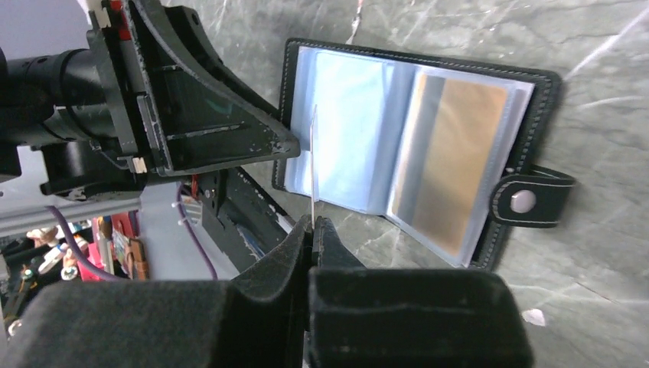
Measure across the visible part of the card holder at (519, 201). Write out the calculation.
Real span ≈ 15.1 cm
Opposite edges: (300, 142), (571, 177)
Apparent span = √((571 - 300)² + (177 - 142)²) = 273 px
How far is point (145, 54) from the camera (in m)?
0.184
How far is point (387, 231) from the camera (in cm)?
22.6
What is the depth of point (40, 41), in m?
0.504
